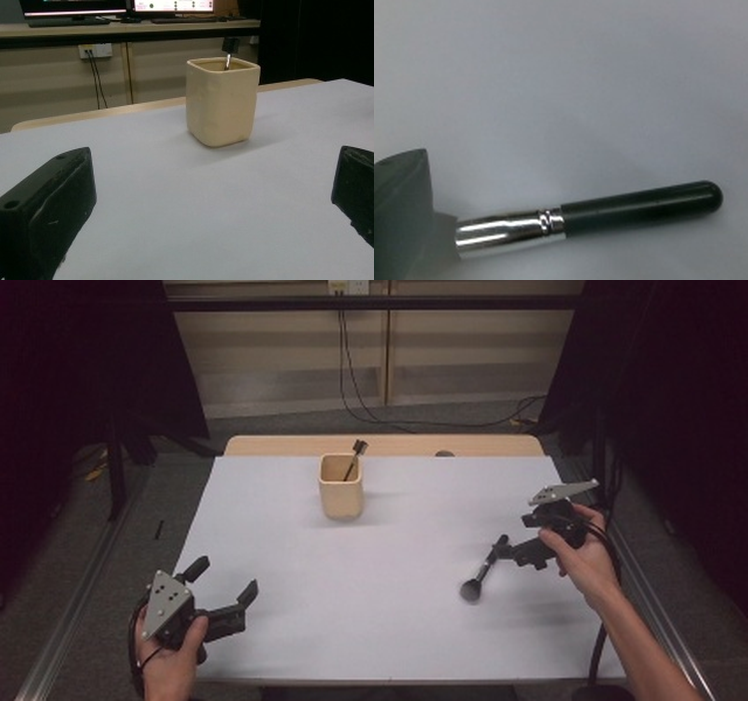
- how much further back is the point at (715, 15) compared to the point at (616, 159)
In centimeters, please.
= 3.8
- 40 centimeters — is the makeup brush seen at (588, 217) closer than that to the camera? Answer yes or no.
= Yes.
- So how far away from us is the point at (648, 158) in this picture? In centimeters, please.
= 19.6
- Seen from the camera, which is farther off, the point at (497, 267) or the point at (661, 20)?
= point at (661, 20)
- Tell me the distance between the camera and the point at (701, 113). In centimeters, please.
= 20.5
